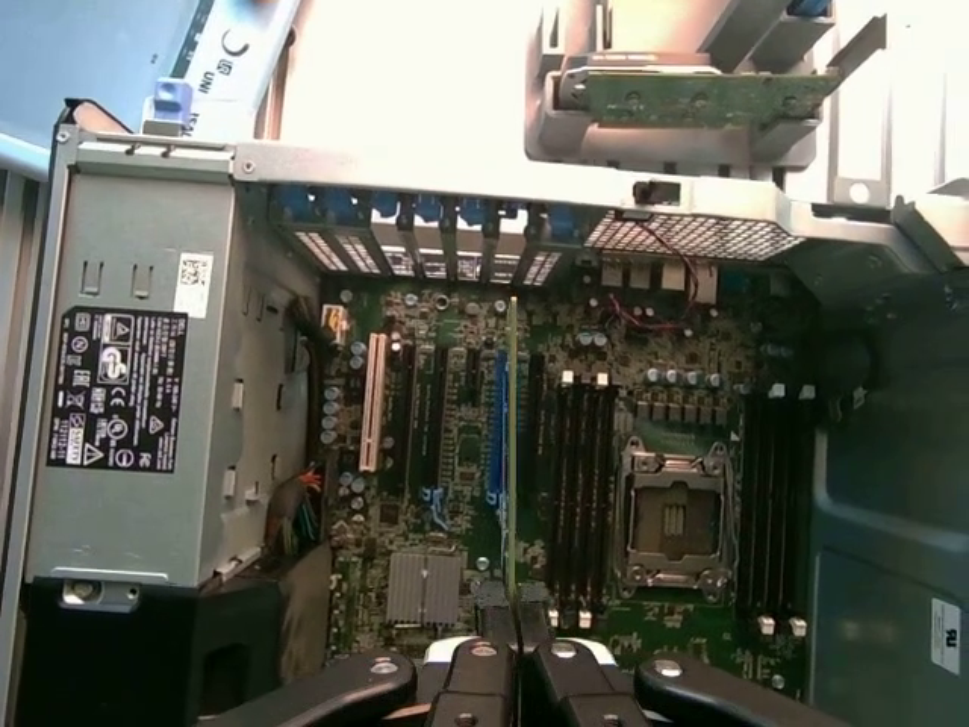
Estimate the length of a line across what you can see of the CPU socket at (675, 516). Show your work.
True span ≈ 8.3 cm
Endpoints: (672, 586), (679, 456)
Span in the image = √((679 - 672)² + (586 - 456)²) = 130 px
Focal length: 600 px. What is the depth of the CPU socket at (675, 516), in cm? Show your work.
Depth = focal length · true span / span in the image = 600 · 8.3 / 130 = 38.3 cm
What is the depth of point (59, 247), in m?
0.236
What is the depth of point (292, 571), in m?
0.285
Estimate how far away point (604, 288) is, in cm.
39.0
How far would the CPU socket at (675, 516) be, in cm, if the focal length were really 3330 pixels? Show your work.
Depth = focal length · true span / span in the image = 3330 · 8.3 / 130 = 212.6 cm
